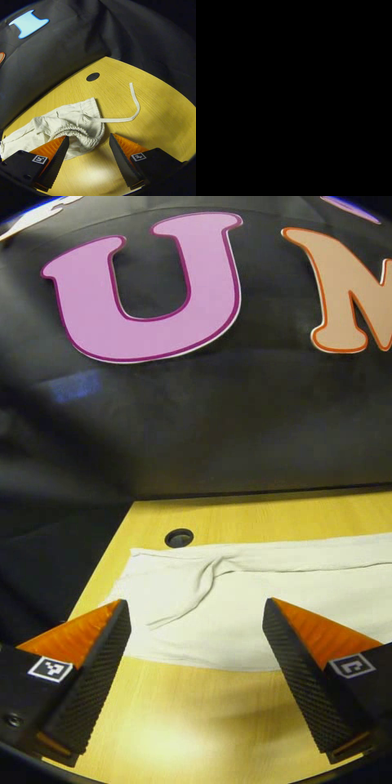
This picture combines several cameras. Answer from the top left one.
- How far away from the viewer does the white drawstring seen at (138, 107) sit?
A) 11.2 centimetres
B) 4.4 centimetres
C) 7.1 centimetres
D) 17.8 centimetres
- D
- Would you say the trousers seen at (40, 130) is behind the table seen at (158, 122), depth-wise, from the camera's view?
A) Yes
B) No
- A
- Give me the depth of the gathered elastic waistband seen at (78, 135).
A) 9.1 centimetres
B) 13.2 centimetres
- B
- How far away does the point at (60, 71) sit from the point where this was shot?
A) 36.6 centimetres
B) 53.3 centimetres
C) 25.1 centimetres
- A
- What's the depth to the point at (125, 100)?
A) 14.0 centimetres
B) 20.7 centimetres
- B
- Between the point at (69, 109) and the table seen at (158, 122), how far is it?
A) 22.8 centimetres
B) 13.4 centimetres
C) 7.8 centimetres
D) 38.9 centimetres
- A
